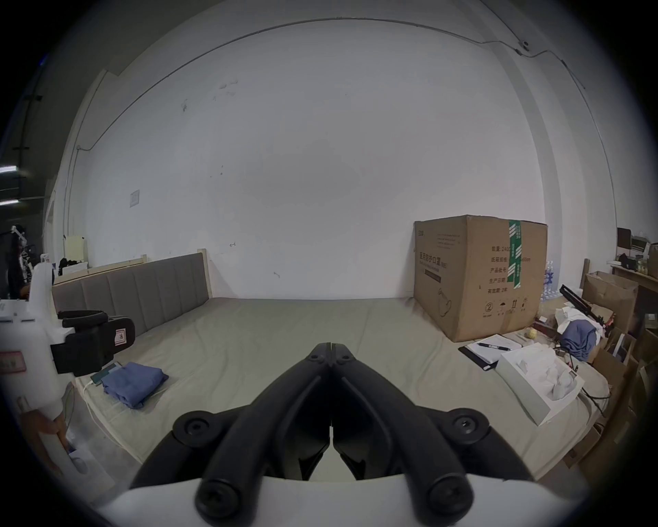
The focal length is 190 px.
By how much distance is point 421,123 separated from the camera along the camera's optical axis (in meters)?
1.031

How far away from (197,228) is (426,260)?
1.627 m

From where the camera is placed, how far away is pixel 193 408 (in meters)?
0.342

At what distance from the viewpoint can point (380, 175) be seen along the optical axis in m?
1.133

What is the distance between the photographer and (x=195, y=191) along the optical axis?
49.51 inches

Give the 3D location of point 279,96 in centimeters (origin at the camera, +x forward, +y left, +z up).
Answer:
(108.8, 37.5, 126.7)

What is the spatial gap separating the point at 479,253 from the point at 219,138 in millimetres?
1805

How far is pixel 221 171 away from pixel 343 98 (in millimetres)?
1033

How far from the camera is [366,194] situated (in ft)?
3.817

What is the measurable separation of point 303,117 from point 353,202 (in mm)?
715

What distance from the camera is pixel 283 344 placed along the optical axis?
0.718 metres

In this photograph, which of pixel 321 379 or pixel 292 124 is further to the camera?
pixel 292 124

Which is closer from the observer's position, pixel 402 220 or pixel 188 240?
pixel 402 220

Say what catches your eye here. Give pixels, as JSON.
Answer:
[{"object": "shirt", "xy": [133, 384]}, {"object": "pen", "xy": [493, 348]}, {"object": "white tissue box", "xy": [538, 382]}]

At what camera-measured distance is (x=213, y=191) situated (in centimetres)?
124.7

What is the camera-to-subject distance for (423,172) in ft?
3.597

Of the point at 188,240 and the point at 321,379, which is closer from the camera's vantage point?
the point at 321,379

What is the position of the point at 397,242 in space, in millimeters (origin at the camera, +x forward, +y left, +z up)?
(1193, -439, 135)
